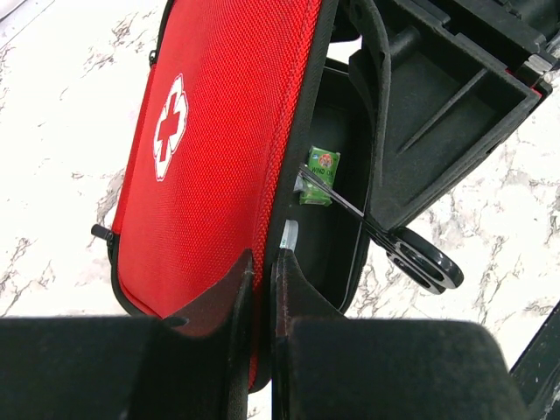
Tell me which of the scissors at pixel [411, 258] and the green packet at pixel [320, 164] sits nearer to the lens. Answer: scissors
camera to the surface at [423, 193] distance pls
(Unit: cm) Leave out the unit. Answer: 14.7
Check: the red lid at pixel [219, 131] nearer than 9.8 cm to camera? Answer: nope
